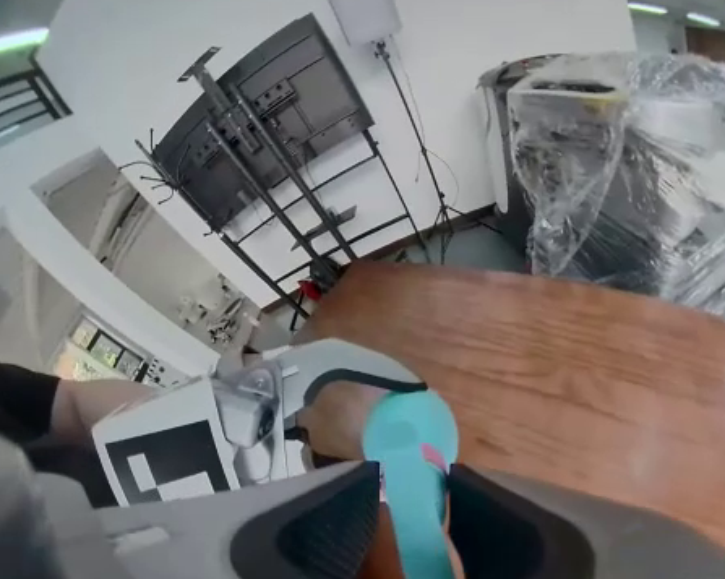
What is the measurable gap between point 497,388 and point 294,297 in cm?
213.1

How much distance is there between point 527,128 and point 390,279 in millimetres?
486

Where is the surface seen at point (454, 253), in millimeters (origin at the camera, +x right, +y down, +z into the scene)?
(624, -262, 1627)

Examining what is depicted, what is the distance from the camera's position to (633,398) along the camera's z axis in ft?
0.551

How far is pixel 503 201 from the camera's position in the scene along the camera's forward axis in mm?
1360

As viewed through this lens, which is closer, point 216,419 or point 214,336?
point 216,419

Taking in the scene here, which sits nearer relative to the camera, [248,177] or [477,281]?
[477,281]

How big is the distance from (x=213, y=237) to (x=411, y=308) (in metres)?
1.984

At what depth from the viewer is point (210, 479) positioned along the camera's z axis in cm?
9.4

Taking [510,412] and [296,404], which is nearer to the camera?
[296,404]

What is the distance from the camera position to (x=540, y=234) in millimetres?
556

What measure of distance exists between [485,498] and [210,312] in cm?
502.0

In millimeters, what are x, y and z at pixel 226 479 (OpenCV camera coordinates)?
(-76, 92, 99)

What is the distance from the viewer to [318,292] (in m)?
2.150

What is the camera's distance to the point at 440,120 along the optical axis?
128.1cm

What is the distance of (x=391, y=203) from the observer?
160.6 cm

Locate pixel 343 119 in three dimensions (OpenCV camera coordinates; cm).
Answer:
(-12.7, -87.4, 120.1)

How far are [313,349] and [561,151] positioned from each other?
0.555 meters

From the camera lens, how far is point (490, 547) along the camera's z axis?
4.8cm

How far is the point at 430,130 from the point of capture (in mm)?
1316

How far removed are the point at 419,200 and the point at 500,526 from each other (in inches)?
67.38

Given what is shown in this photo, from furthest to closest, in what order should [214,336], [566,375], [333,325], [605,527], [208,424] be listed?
[214,336] > [333,325] > [566,375] > [208,424] > [605,527]

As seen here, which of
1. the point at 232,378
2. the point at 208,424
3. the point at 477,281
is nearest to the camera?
the point at 208,424
